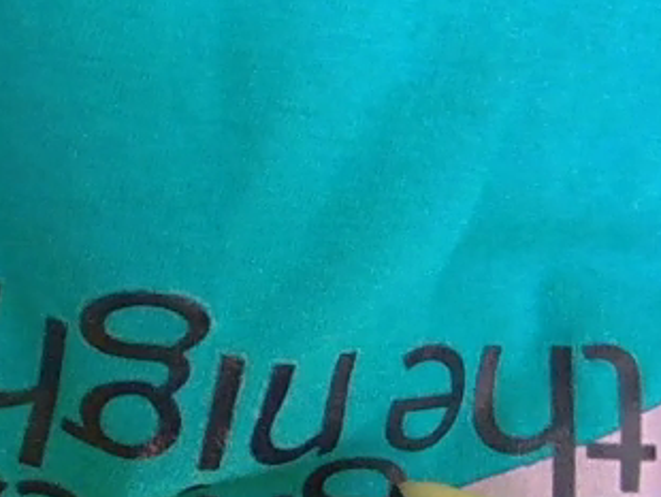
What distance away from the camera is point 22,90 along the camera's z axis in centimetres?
8.5

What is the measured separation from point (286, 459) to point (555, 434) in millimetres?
35

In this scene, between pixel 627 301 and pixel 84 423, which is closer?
pixel 84 423

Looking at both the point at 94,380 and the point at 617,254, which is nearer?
the point at 94,380

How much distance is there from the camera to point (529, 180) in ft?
0.353

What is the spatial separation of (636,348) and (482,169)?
3.1cm

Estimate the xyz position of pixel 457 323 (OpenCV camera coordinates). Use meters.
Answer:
(0.015, 0.009, 0.105)

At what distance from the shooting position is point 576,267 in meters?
0.110

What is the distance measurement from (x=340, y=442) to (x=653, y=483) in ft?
0.140

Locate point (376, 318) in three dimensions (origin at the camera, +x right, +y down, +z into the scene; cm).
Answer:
(0.5, 0.8, 9.9)

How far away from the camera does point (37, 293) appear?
0.087 metres

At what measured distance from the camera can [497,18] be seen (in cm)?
10.5

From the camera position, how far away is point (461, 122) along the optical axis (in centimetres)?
10.4

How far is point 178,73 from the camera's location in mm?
90

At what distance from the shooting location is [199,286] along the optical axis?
92 millimetres

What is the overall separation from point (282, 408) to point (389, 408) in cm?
1.3

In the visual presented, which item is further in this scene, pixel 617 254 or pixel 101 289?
pixel 617 254

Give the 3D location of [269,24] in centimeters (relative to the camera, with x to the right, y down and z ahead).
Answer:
(-0.7, -2.5, 9.4)

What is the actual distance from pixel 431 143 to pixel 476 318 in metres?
0.022

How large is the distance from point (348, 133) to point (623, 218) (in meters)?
0.039

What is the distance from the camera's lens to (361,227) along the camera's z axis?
98 mm
